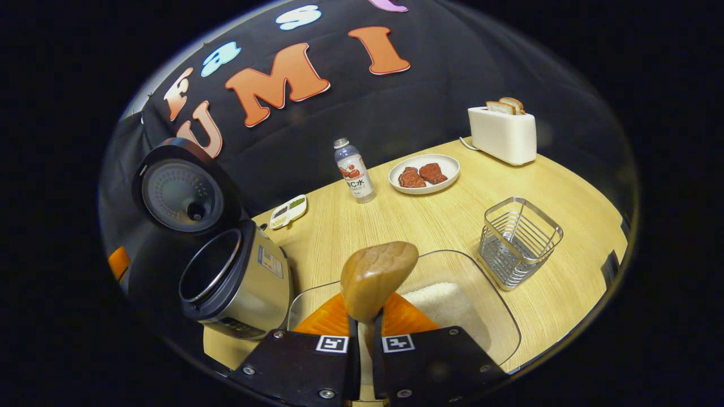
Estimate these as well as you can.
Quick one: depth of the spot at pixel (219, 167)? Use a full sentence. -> The spot at pixel (219, 167) is at a depth of 0.228 m.
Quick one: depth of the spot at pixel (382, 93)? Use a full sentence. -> The spot at pixel (382, 93) is at a depth of 0.521 m.
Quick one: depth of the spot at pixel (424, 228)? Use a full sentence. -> The spot at pixel (424, 228) is at a depth of 0.342 m.
